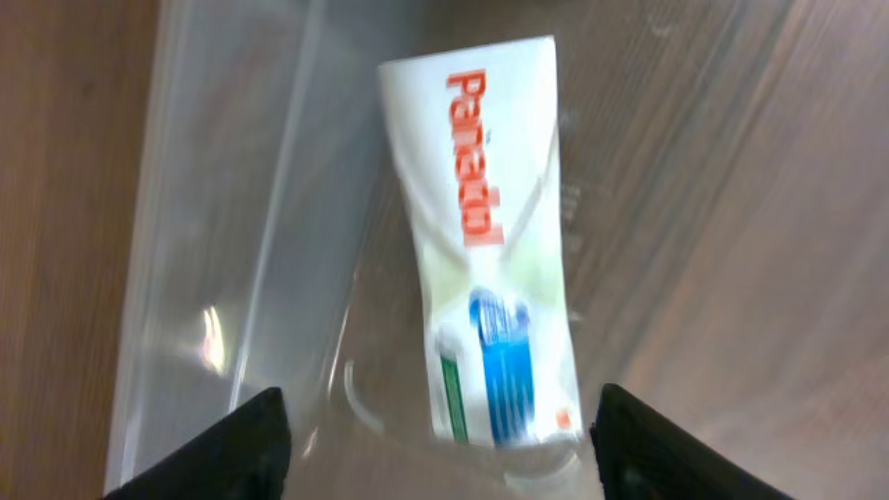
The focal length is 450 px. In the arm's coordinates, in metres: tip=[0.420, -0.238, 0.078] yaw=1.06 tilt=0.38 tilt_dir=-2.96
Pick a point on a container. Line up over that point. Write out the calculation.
Container: at (272, 290)
Spot straight below the gripper: (477, 338)
Error right in the picture ≈ -0.095 m
Error up in the picture ≈ 0.000 m
Picture right, in the arm's axes = (cos(yaw), sin(yaw)) = (cos(1.06), sin(1.06)) = (0.489, 0.872)
Picture up, in the arm's axes = (-sin(yaw), cos(yaw)) = (-0.872, 0.489)
Move = error right × picture right + error up × picture up = -0.095 × (0.489, 0.872) + 0.000 × (-0.872, 0.489) = (-0.046, -0.083) m
Target = tip + move = (0.420, -0.238) + (-0.046, -0.083) = (0.374, -0.321) m
Distance to move = √((-0.046)² + (-0.083)²) = 0.095 m
Lined up already (within 0.02 m)? 0.095 ≥ 0.02, so no
